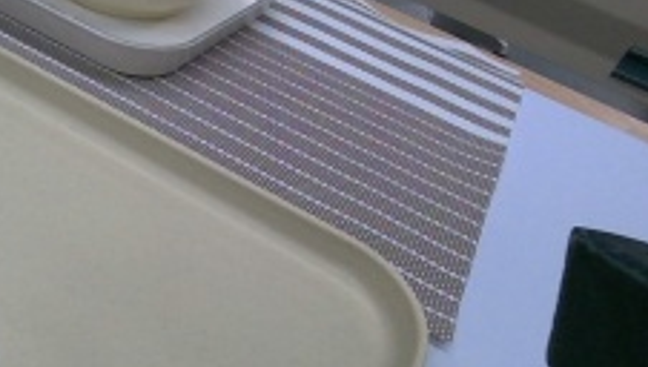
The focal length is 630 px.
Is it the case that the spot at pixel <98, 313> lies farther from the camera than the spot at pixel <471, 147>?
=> no
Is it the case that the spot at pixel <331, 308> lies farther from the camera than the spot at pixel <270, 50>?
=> no
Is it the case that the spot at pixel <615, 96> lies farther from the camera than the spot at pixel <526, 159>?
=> yes
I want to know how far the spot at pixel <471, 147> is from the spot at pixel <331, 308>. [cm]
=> 15.1 cm
